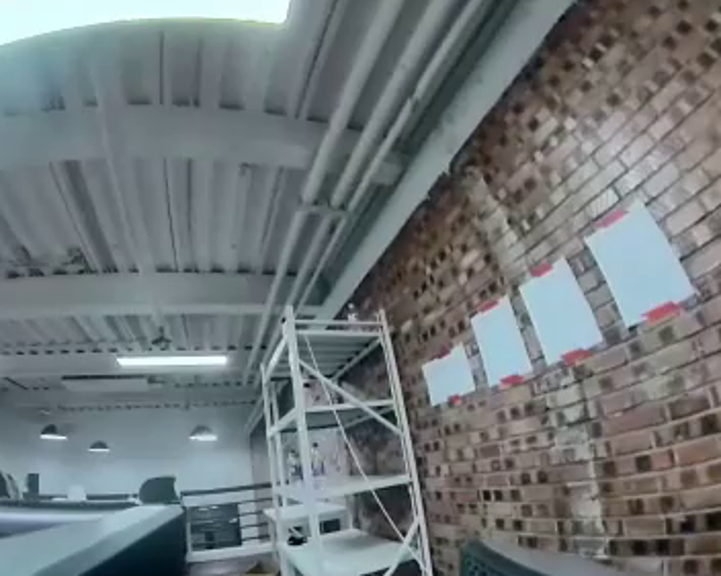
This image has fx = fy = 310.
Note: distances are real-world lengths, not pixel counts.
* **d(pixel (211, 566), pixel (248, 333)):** 3.04 m
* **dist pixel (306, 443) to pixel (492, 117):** 1.64 m
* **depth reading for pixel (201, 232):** 2.28 m
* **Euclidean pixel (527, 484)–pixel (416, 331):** 0.90 m
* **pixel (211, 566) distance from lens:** 2.44 m
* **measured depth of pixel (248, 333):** 3.86 m
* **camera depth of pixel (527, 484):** 0.91 m
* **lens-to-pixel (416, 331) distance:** 1.63 m
